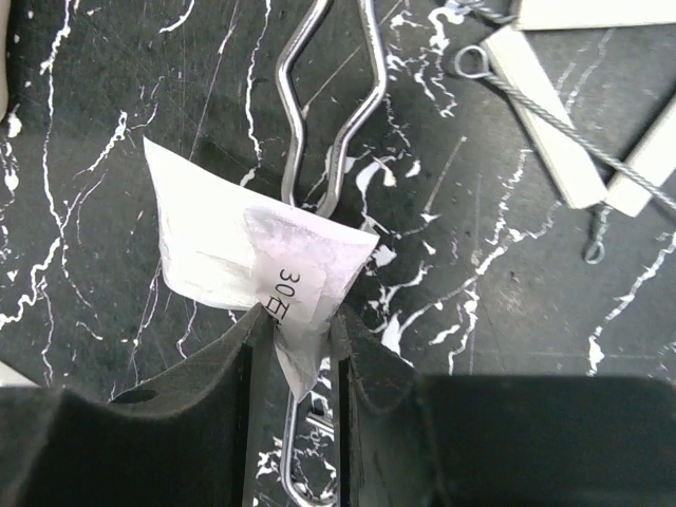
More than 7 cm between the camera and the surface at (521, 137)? Yep
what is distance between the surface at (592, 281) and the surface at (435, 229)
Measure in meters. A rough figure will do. About 0.05 m.
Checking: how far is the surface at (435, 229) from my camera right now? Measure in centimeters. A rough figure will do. About 15 cm.
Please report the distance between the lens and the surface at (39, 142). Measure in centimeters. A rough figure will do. 17 cm.
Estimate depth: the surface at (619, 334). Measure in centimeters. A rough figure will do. Its depth is about 15 cm.
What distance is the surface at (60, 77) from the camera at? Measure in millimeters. Close to 158 mm.
